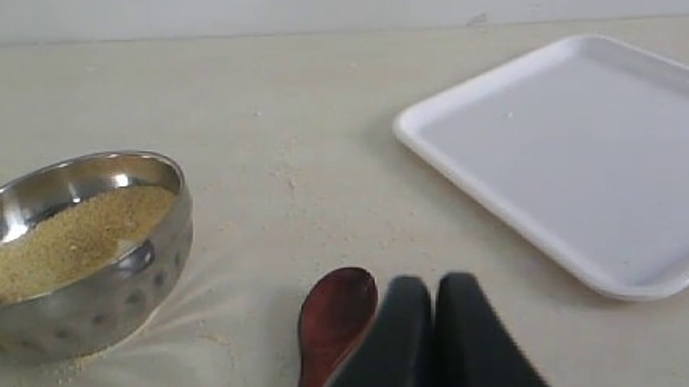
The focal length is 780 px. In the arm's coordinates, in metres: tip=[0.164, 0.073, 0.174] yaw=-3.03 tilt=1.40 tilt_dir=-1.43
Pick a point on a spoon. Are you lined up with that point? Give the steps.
Spoon: pixel (338, 306)
Going straight down, the gripper lands: below the image
Error right in the image ≈ -0.084 m
Error up in the image ≈ 0.214 m
Image right, in the arm's axes = (cos(yaw), sin(yaw)) = (cos(-3.03), sin(-3.03)) = (-0.994, -0.111)
Image up, in the arm's axes = (-sin(yaw), cos(yaw)) = (0.111, -0.994)
Move = error right × image right + error up × image up = -0.084 × (-0.994, -0.111) + 0.214 × (0.111, -0.994) = (0.107, -0.203) m
New position = tip + move = (0.164, 0.073) + (0.107, -0.203) = (0.271, -0.130) m
Distance to move = √(0.107² + (-0.203)²) = 0.229 m
Lined up (within 0.02 m)? 0.229 ≥ 0.02, so no
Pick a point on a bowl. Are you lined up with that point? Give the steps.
Bowl: pixel (94, 312)
Going straight down, the gripper lands: below the image
Error right in the image ≈ -0.195 m
Error up in the image ≈ 0.198 m
Image right, in the arm's axes = (cos(yaw), sin(yaw)) = (cos(-3.03), sin(-3.03)) = (-0.994, -0.111)
Image up, in the arm's axes = (-sin(yaw), cos(yaw)) = (0.111, -0.994)
Move = error right × image right + error up × image up = -0.195 × (-0.994, -0.111) + 0.198 × (0.111, -0.994) = (0.216, -0.175) m
New position = tip + move = (0.164, 0.073) + (0.216, -0.175) = (0.380, -0.102) m
Distance to move = √(0.216² + (-0.175)²) = 0.278 m
Lined up (within 0.02 m)? 0.278 ≥ 0.02, so no
